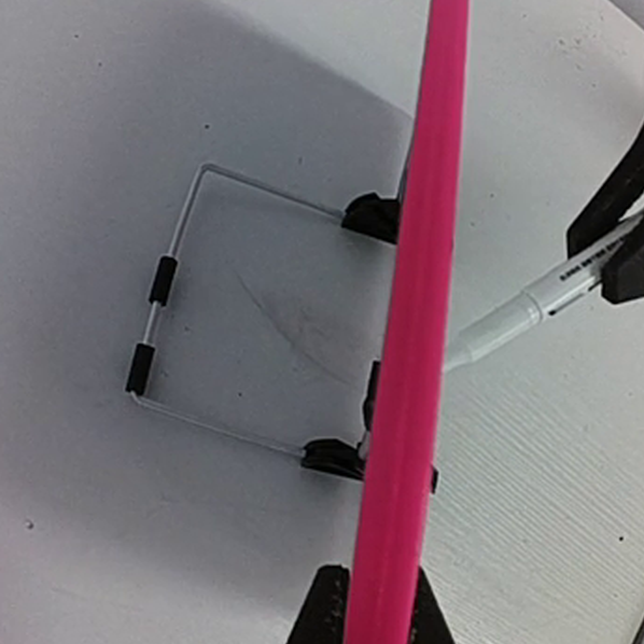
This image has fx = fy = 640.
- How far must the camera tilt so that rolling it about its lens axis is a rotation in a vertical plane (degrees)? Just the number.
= 63
